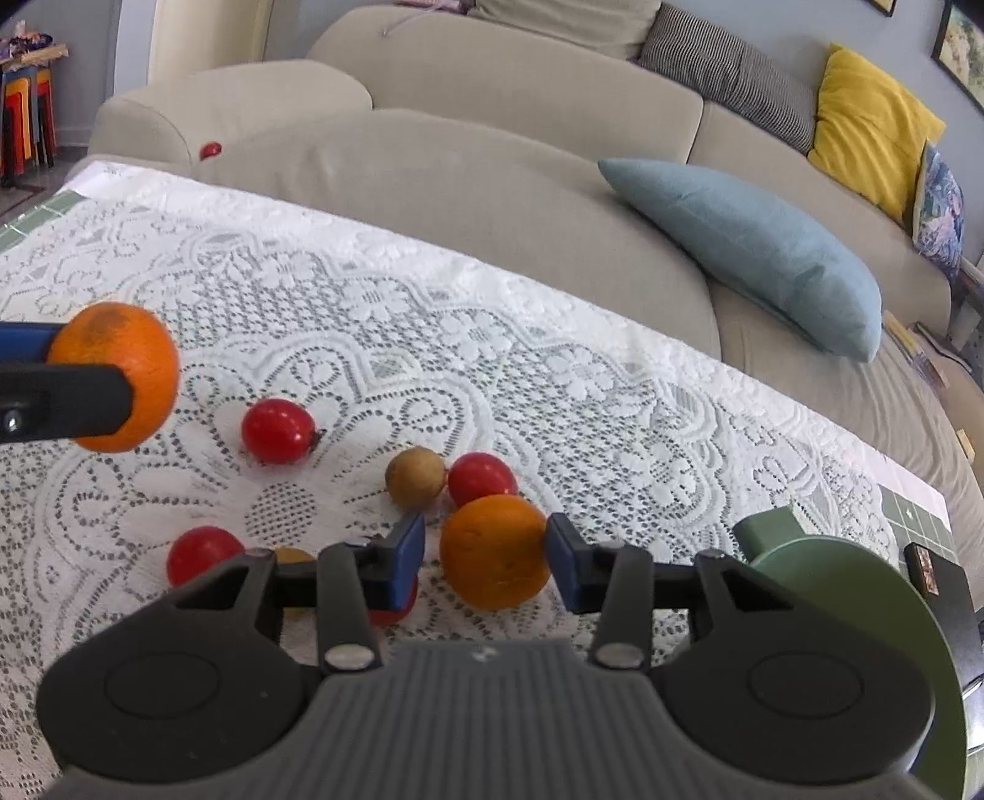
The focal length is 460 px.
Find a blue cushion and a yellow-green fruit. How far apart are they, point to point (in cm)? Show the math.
Blue cushion: pixel (756, 242), depth ≈ 47.5 cm
Yellow-green fruit: pixel (415, 476), depth ≈ 18.9 cm
Offset in the image plane ≈ 43.9 cm
Depth offset = 47.5 - 18.9 = 28.6 cm
Total distance = √(offset in the image plane² + depth offset²) = √(43.9² + 28.6²) = 52.4 cm
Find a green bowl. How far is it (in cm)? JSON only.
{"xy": [831, 573], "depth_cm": 14.0}
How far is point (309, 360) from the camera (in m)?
0.250
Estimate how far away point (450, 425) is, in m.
0.244
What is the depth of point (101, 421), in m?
0.085
